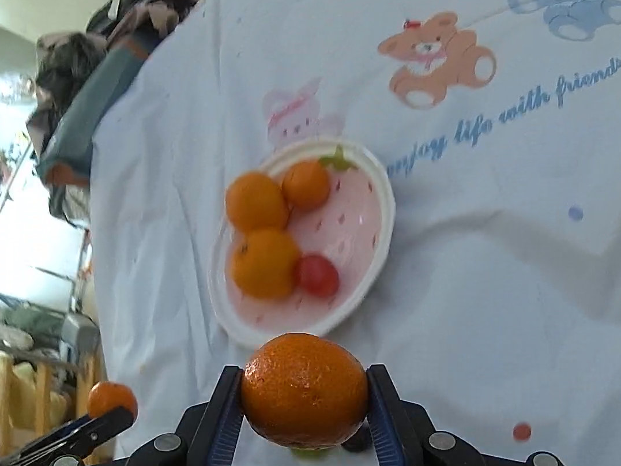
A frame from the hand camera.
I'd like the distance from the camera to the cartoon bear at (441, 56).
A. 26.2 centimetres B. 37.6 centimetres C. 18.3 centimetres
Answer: A. 26.2 centimetres
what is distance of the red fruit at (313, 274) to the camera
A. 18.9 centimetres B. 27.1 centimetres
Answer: B. 27.1 centimetres
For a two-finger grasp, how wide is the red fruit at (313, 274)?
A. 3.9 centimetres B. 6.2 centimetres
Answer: A. 3.9 centimetres
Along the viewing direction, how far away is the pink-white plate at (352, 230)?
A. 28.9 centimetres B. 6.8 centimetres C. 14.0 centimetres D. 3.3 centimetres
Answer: A. 28.9 centimetres
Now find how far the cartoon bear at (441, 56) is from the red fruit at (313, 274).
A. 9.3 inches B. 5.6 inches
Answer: A. 9.3 inches
